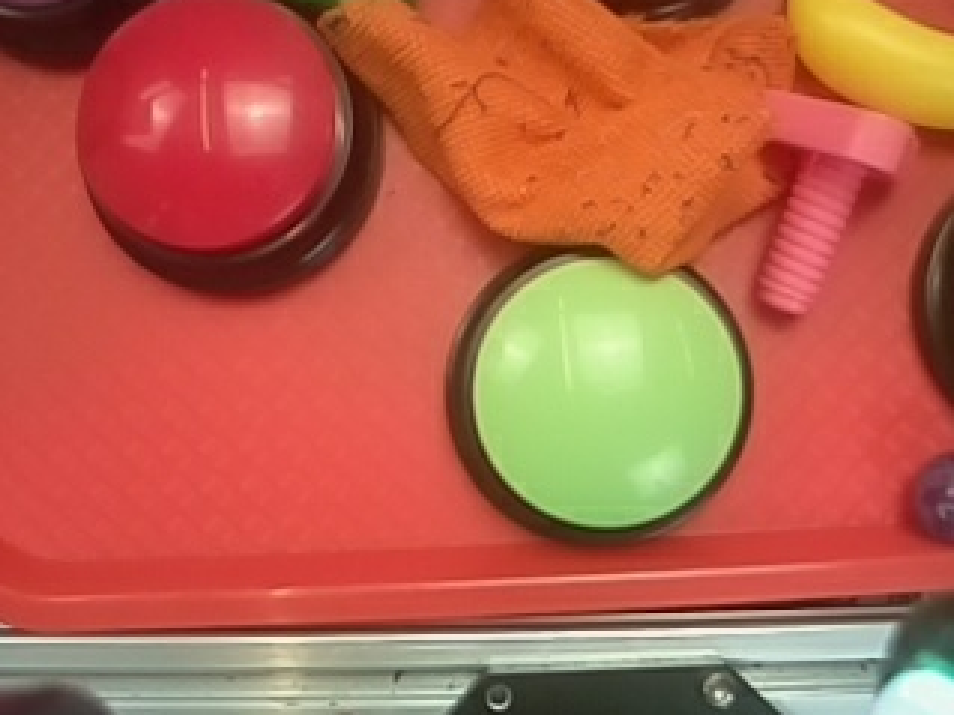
Query: Rejecting the object shown higher in the frame, which of the pink screw toy or the green button located at x=602, y=390 would be chosen?
[A] the green button
[B] the pink screw toy
Result: A
Query: In 'from the camera, the pink screw toy is on the ___ of the green button located at x=602, y=390', which option is incorrect, right or left?
[A] right
[B] left
Result: B
Query: If columns are counted from the image's right edge, is the green button located at x=602, y=390's column number minus the pink screw toy's positive or negative?
[A] negative
[B] positive
Result: B
